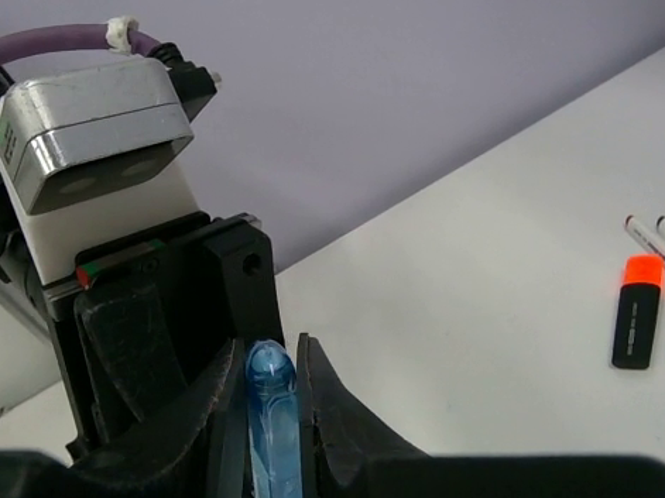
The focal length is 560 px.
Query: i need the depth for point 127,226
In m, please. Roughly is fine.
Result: 0.17 metres
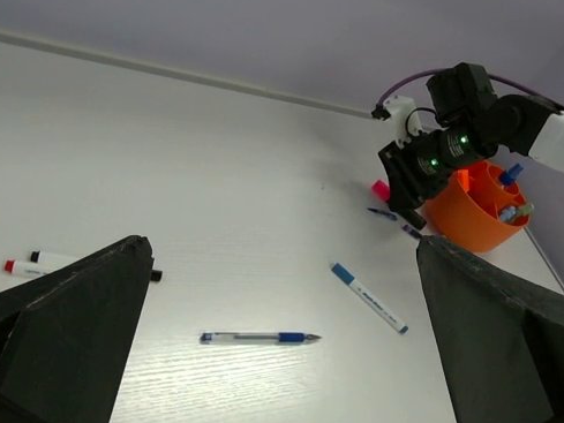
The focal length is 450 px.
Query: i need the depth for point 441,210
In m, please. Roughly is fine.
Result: 0.71 metres
